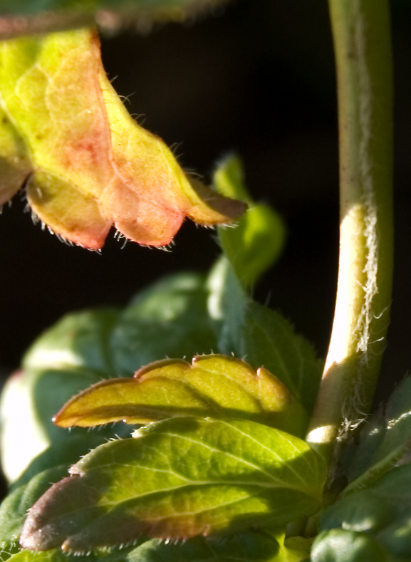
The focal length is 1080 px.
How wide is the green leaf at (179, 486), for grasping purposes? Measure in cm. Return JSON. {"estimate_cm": 0.6}
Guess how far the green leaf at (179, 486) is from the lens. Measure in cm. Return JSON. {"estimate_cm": 5.8}
